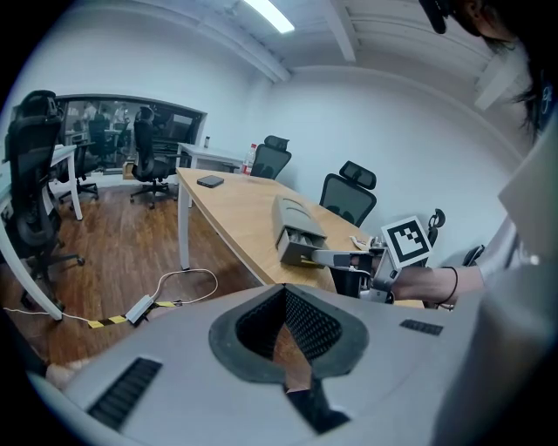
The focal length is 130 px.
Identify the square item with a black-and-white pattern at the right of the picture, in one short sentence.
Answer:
It is a printed fiducial marker, similar to an ArUco tag.
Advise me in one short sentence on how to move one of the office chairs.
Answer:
Hold it by the backrest and roll it slowly, steering clear of the cable on the floor.
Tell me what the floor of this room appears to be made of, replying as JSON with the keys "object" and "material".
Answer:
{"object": "floor", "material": "wood or wood-look planks"}
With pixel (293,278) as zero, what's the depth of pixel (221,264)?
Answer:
around 81.9 centimeters
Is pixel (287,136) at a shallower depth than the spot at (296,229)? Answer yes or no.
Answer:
no
